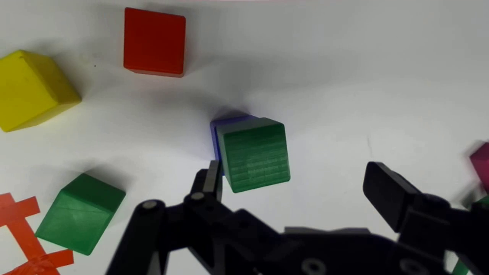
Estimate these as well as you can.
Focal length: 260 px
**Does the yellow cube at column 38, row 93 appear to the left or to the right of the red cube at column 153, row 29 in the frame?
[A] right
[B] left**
B

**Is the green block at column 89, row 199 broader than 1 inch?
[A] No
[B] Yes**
B

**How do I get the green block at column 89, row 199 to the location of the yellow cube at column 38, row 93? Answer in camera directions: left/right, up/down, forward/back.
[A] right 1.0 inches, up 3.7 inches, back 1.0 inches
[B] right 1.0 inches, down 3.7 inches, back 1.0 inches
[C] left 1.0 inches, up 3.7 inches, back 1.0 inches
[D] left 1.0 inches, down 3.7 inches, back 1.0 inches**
C

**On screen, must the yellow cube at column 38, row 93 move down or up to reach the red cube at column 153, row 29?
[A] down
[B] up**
B

